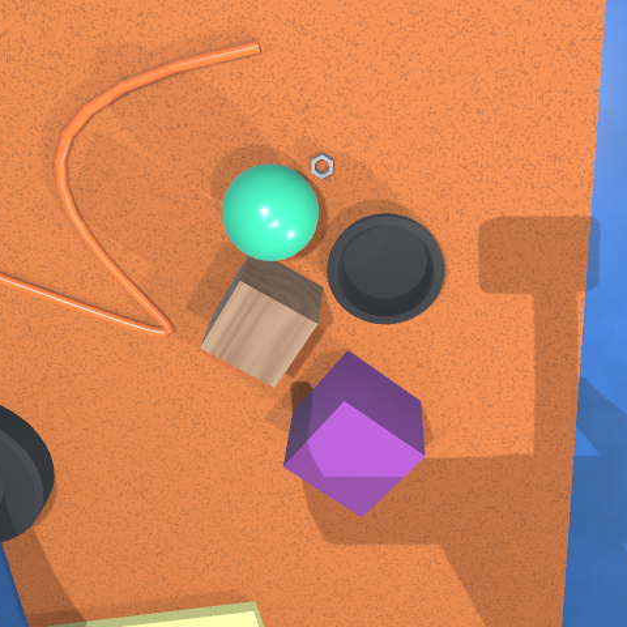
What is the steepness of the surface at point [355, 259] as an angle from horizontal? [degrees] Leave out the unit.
0
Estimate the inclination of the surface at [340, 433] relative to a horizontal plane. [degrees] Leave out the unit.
0
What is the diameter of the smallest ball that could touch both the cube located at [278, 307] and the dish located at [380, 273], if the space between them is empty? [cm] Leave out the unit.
0.7
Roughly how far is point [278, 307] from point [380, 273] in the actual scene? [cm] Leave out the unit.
5.7
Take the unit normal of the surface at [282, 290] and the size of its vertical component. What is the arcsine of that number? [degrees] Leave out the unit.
0
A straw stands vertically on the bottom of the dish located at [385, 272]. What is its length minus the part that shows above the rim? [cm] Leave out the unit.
1.3
